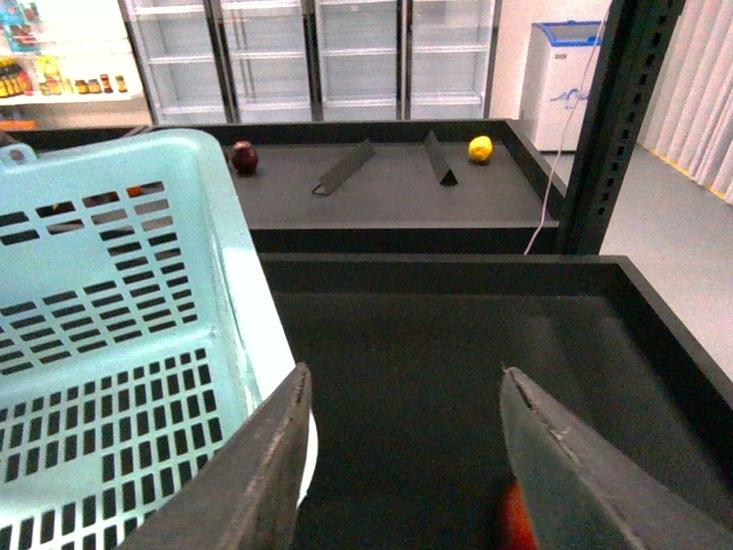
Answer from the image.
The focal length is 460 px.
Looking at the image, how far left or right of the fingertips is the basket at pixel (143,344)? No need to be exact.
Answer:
Left 0.21 m.
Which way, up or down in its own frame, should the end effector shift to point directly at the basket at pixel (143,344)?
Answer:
Down.
